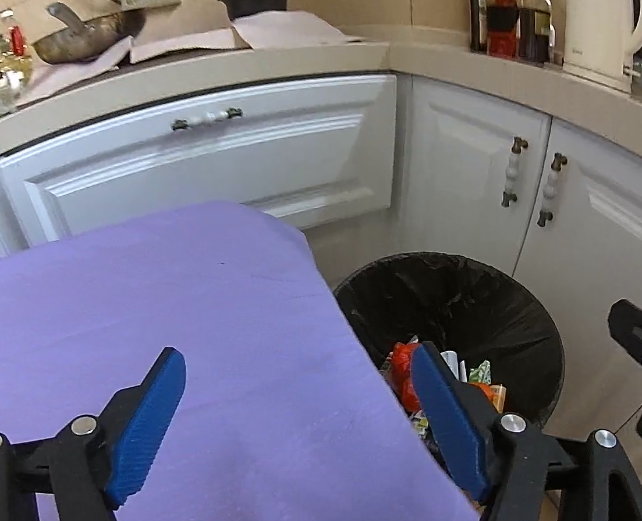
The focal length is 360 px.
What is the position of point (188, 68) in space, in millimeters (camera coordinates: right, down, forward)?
(-216, -322, 502)

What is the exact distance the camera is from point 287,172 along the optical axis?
661 millimetres

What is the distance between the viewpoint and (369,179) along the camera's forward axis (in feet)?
2.48

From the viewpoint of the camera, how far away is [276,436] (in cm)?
18.2

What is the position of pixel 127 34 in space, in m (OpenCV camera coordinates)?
(-0.425, -0.514, 0.595)

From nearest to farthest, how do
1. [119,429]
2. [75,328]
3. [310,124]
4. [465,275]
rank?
[119,429] → [75,328] → [465,275] → [310,124]

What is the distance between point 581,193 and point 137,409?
0.54 meters

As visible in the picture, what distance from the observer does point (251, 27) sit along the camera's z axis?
610 mm

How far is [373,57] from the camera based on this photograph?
629 mm

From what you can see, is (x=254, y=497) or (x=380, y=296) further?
(x=380, y=296)

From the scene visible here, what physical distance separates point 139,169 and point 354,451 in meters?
0.55

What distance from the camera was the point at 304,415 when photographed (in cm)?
19.3

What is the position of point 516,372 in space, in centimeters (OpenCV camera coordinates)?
(22.0, 12.4, 34.2)

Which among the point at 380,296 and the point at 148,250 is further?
the point at 380,296

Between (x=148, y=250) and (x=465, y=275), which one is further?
(x=465, y=275)

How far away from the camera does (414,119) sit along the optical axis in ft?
2.25

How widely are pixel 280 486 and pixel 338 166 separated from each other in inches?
24.81

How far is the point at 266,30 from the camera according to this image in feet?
2.05

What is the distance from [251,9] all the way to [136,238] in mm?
681

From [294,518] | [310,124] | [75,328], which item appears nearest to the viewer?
[294,518]

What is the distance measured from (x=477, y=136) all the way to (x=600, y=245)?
0.920ft

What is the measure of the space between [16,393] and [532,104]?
66.1 centimetres

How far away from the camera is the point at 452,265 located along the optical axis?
1.436 ft
